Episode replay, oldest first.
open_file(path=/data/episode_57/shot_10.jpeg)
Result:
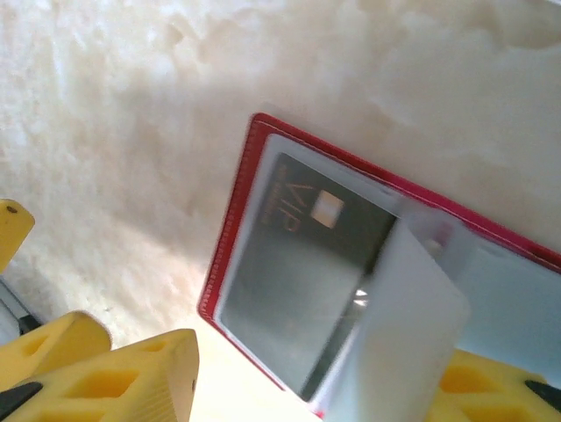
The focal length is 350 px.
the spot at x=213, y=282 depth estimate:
16.5 centimetres
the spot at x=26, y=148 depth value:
28.5 centimetres
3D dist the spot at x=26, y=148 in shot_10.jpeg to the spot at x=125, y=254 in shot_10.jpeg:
15.3 centimetres
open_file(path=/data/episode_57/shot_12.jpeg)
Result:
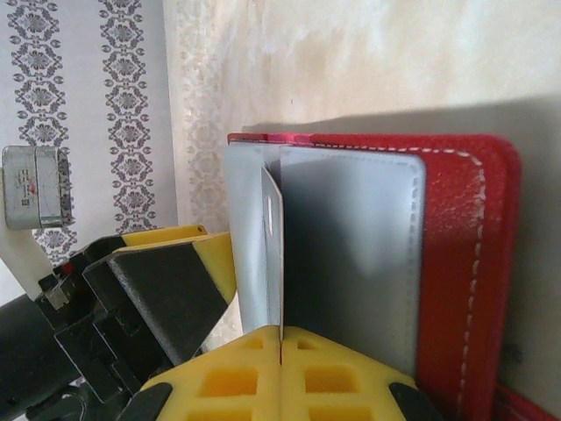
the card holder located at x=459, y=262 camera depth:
5.6 centimetres
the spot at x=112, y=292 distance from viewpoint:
15.0 centimetres
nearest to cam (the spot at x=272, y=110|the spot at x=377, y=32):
the spot at x=377, y=32
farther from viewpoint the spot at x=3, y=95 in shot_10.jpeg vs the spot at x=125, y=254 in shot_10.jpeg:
the spot at x=3, y=95 in shot_10.jpeg
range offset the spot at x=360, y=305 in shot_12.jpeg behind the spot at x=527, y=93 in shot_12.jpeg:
3.3 centimetres
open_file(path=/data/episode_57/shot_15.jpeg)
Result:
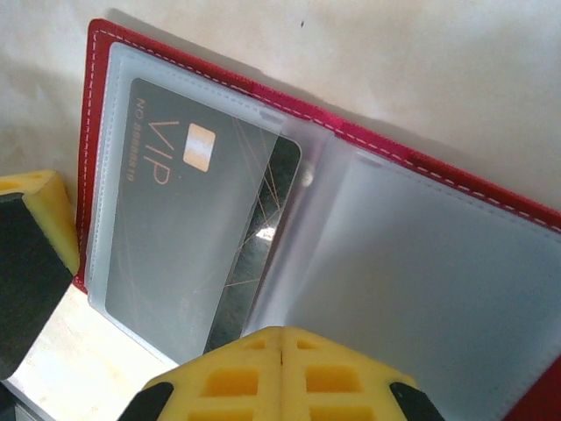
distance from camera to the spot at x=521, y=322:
7.4 centimetres
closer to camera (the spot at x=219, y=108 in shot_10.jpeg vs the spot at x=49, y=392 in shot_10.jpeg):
the spot at x=49, y=392 in shot_10.jpeg
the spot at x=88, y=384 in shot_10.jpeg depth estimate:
6.9 centimetres
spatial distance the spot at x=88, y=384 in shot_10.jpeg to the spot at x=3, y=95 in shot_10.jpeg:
33.2 centimetres
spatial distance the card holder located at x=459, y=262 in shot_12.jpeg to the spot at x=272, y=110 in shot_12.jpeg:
11.1 centimetres
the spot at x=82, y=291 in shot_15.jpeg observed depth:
14.5 centimetres
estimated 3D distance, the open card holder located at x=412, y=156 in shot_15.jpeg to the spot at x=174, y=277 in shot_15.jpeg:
8.2 centimetres
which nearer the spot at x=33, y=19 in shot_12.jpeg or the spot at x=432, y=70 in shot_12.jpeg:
the spot at x=432, y=70 in shot_12.jpeg
